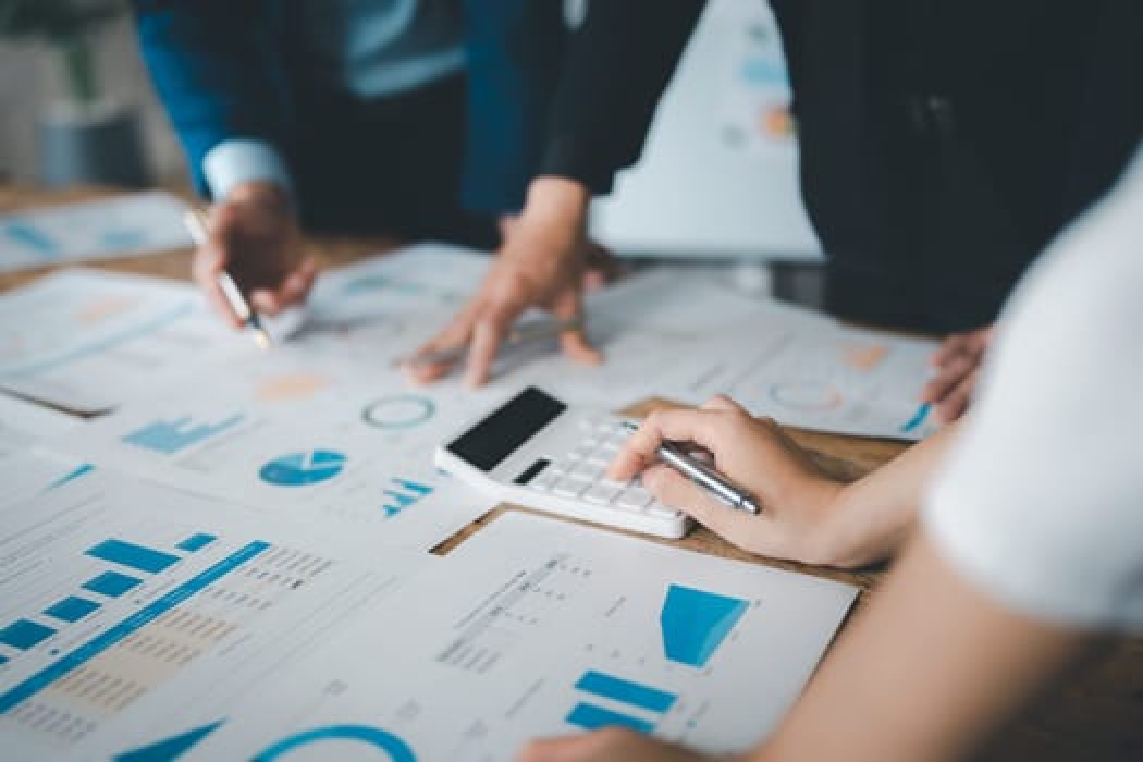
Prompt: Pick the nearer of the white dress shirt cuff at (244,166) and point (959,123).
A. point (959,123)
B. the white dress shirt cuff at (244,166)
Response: A.

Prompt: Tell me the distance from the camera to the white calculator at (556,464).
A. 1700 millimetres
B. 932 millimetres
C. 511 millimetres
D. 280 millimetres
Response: B.

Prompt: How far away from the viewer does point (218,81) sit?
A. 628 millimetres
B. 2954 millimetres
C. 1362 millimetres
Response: C.

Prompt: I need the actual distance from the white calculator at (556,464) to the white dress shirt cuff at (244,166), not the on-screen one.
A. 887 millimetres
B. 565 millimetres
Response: B.

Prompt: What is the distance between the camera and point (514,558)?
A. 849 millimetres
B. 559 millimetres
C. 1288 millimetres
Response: A.

